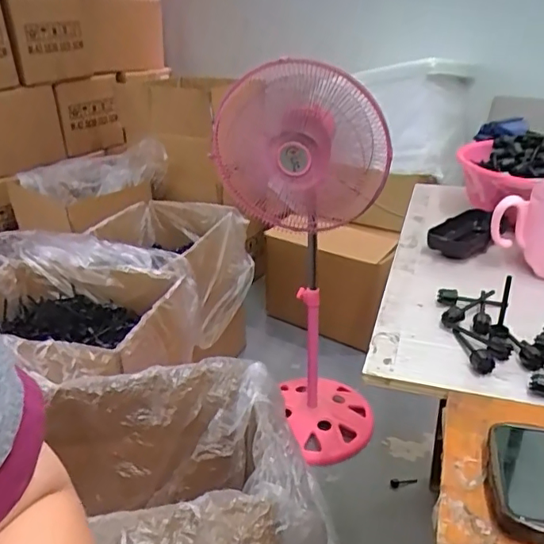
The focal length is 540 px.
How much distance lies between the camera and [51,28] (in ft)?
6.766

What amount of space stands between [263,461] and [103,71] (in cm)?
207.0

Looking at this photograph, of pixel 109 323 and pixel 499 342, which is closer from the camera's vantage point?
pixel 499 342

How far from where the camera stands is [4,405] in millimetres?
247

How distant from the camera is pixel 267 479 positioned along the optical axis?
65.5cm

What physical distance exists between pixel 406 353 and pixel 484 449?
0.395ft

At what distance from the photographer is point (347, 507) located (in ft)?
3.771

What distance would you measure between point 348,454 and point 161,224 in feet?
2.859

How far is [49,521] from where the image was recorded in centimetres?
26.7

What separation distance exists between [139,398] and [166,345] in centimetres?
20.4

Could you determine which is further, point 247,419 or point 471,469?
point 247,419

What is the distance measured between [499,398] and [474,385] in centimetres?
1.9

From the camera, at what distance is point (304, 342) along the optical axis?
169.9 centimetres

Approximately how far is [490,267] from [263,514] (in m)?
0.362

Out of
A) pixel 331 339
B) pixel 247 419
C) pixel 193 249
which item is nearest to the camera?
pixel 247 419

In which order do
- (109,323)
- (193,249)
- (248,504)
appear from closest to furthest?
(248,504) → (109,323) → (193,249)

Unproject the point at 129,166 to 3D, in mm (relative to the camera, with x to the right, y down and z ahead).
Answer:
(-474, -353, 1805)

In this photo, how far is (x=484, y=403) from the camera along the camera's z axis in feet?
1.277

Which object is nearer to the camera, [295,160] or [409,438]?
[295,160]

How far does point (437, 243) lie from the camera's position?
0.598 m

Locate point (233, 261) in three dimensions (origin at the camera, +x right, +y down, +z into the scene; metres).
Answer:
(-0.106, -0.030, 1.498)

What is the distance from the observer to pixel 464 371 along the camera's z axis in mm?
417

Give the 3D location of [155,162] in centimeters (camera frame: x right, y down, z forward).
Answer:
(-39.5, -37.1, 184.3)
